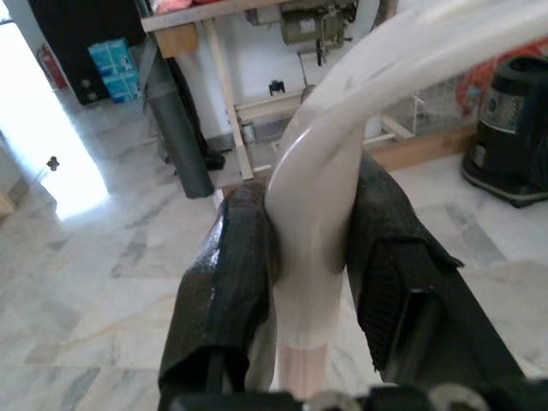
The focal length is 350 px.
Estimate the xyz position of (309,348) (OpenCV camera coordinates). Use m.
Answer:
(0.010, 0.047, 0.108)

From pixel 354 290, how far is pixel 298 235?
18mm

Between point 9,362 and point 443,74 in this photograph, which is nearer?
point 443,74

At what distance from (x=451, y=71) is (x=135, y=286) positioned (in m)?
1.176

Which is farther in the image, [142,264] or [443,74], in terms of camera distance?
[142,264]

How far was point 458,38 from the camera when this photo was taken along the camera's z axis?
65 mm

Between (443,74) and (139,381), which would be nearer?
(443,74)

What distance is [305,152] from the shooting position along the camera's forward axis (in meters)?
0.061

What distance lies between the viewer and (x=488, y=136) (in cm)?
110.2

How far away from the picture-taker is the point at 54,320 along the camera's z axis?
1.038m

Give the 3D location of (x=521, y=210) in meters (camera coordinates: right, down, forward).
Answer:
(0.772, 0.033, 1.081)

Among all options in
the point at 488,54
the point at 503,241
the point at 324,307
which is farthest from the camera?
the point at 503,241

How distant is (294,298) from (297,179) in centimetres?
3.9

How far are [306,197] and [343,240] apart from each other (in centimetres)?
1.7

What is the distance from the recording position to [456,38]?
0.213ft

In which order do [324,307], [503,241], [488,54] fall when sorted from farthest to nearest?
[503,241]
[324,307]
[488,54]

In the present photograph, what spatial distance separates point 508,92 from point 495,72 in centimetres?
8.4

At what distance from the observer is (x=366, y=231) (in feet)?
0.218

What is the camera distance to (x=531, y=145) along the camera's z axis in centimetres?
99.1

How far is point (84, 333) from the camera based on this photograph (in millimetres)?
982

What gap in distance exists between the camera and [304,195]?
0.066m

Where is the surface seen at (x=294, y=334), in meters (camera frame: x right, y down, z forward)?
(0.006, 0.040, 0.102)

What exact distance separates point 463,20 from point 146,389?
0.976 m
